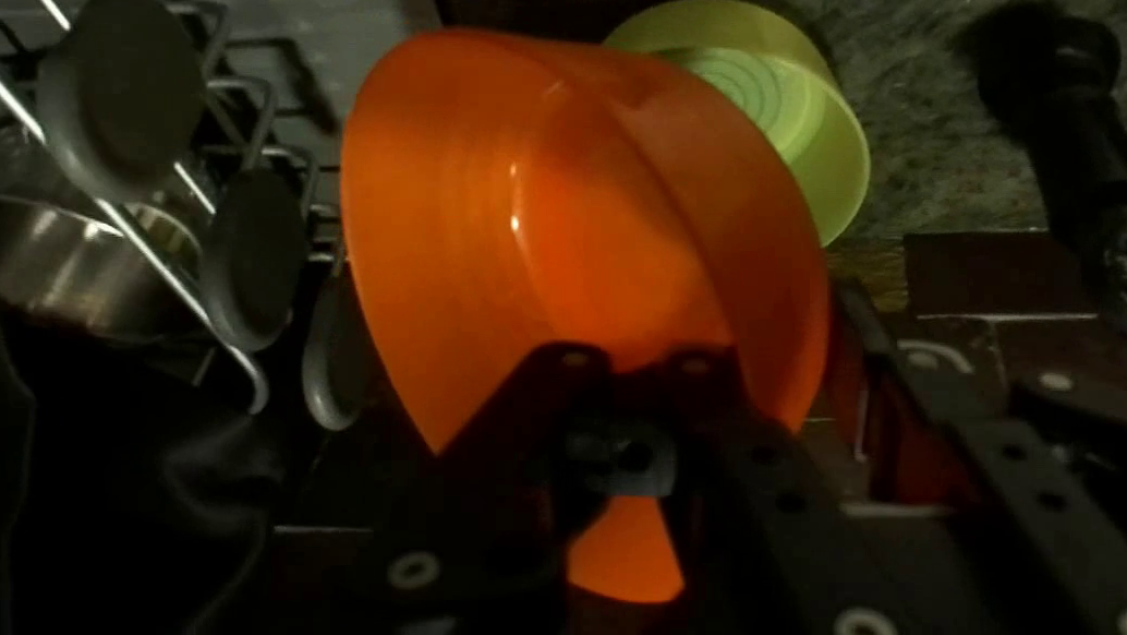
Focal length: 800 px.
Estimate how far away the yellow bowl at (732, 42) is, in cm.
28.4
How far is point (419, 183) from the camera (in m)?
0.214
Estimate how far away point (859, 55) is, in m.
0.302
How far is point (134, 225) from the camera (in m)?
0.220
